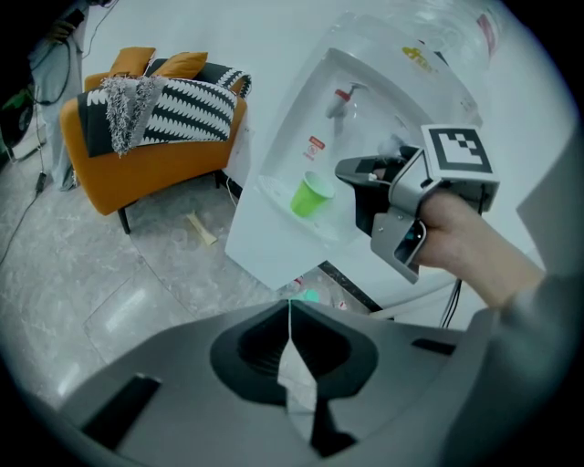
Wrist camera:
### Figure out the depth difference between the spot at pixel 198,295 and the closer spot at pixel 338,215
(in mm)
143mm.

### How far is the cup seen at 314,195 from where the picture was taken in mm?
231mm.

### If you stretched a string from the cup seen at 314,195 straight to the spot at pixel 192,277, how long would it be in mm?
555mm.

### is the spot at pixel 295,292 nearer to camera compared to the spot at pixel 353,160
No.

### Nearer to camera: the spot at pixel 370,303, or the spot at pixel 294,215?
The spot at pixel 294,215.

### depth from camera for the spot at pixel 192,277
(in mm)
473mm.

